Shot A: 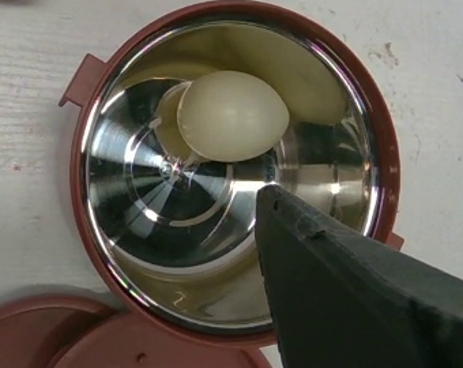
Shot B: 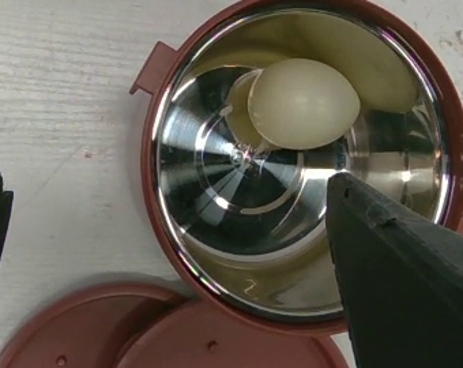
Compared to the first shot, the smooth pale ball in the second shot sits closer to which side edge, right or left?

Right

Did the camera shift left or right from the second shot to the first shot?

Right

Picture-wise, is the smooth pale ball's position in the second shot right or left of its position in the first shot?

Right

